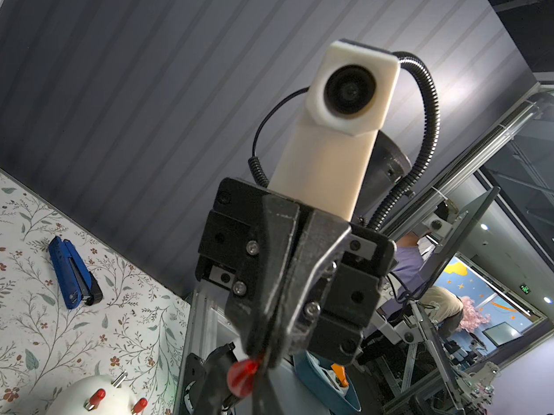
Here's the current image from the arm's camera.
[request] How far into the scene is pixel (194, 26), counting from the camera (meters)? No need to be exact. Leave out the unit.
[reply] 0.61
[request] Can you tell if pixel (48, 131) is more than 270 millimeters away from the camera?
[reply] Yep
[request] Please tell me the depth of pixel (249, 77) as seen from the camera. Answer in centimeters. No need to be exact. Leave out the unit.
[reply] 67
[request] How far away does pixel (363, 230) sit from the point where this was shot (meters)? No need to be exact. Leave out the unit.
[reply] 0.18
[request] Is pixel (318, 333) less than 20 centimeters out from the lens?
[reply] Yep
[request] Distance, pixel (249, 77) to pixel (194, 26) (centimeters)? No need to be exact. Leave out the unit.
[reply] 15
